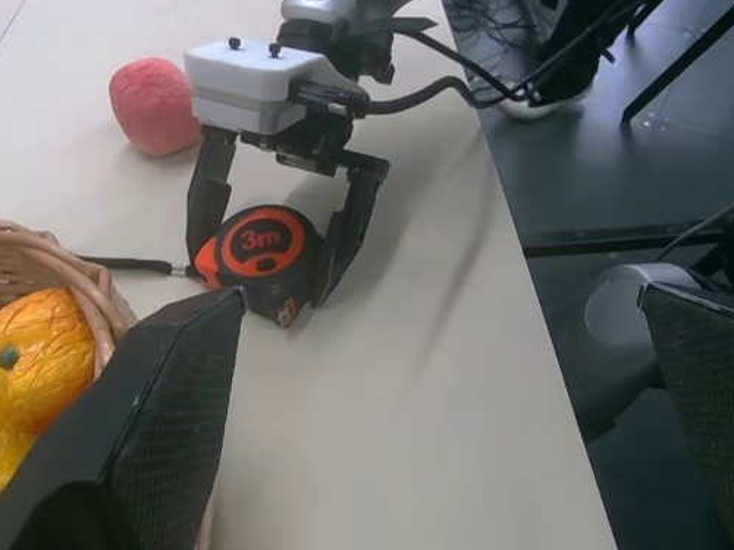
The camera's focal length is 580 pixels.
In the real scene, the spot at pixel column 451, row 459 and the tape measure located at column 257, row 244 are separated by 14.7 centimetres, point to point.
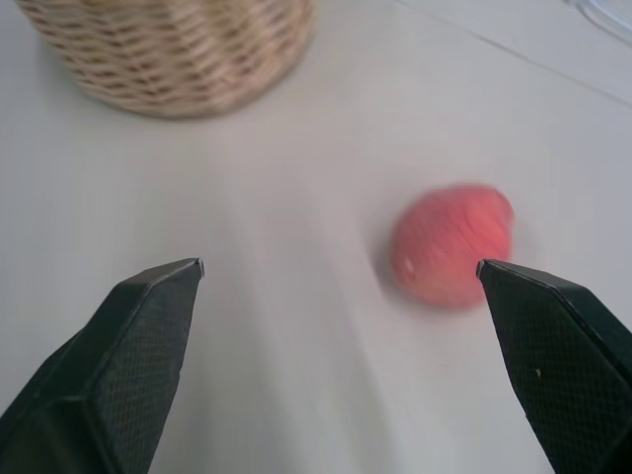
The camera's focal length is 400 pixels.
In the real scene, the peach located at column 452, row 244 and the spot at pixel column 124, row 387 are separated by 14.6 centimetres, point to point.
